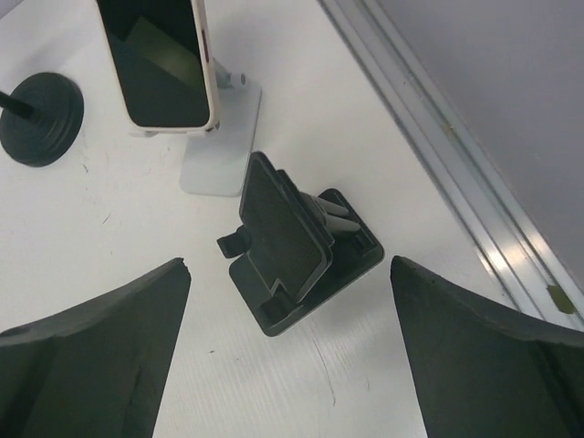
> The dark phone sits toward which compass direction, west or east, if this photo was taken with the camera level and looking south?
east
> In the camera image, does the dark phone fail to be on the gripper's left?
no
